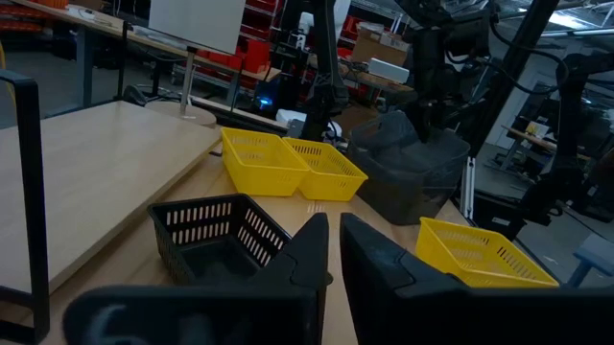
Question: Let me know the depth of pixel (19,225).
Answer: Somewhere near 252 millimeters.

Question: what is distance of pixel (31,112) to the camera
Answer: Roughly 155 millimeters from the viewpoint.

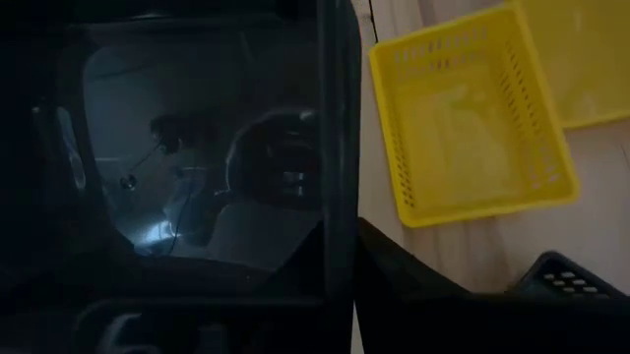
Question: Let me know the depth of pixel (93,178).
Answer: Somewhere near 176 millimeters.

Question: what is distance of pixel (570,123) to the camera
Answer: Roughly 268 millimeters from the viewpoint.

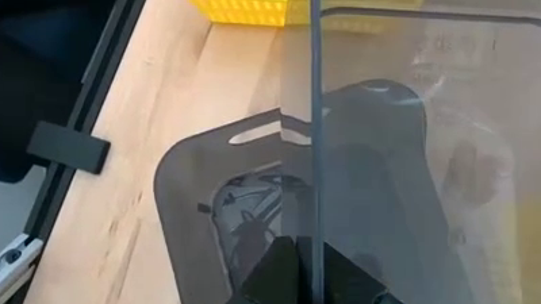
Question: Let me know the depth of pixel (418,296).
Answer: Somewhere near 220 millimeters.

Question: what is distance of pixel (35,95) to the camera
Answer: Roughly 579 millimeters from the viewpoint.

